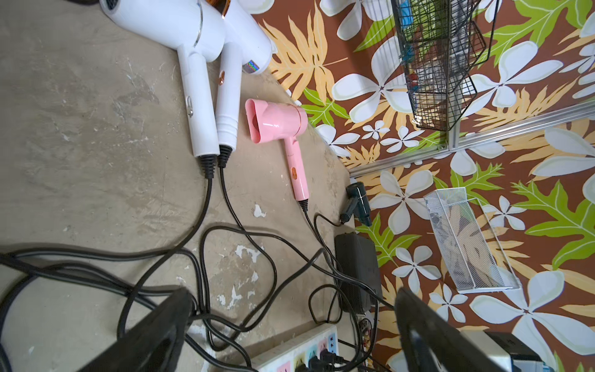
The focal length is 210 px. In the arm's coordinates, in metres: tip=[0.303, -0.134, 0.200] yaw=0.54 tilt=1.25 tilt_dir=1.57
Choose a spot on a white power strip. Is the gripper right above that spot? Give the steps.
White power strip: pixel (284, 358)
Going straight down, the gripper lands at: (119, 300)
Error right in the picture ~ 0.214 m
Error up in the picture ~ -0.070 m
Picture right, in the arm's axes = (cos(yaw), sin(yaw)) = (cos(0.54), sin(0.54)) = (0.858, 0.514)
Picture up, in the arm's axes = (-sin(yaw), cos(yaw)) = (-0.514, 0.858)
Move = error right * picture right + error up * picture up = 0.214 * (0.858, 0.514) + (-0.070) * (-0.514, 0.858) = (0.220, 0.050) m
Target = tip + move = (0.303, -0.134) + (0.220, 0.050) = (0.523, -0.084) m
Length of the move = sqrt(0.220**2 + 0.050**2) = 0.226 m
Lined up (within 0.02 m)? 0.226 >= 0.02, so no
